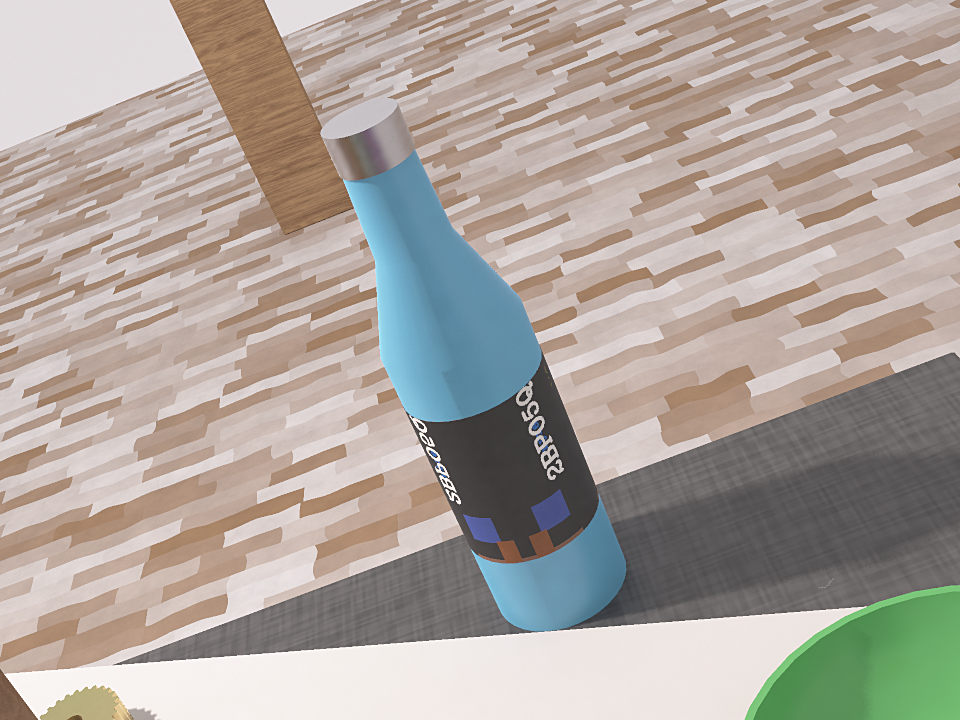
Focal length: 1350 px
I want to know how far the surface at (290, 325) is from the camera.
Looks like 2.80 m.
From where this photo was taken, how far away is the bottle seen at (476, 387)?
Estimated at 0.51 m.
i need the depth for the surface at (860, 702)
Approximately 0.47 m.
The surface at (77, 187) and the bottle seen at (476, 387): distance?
Roughly 3.88 m.
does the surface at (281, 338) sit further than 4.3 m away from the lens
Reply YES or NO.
NO
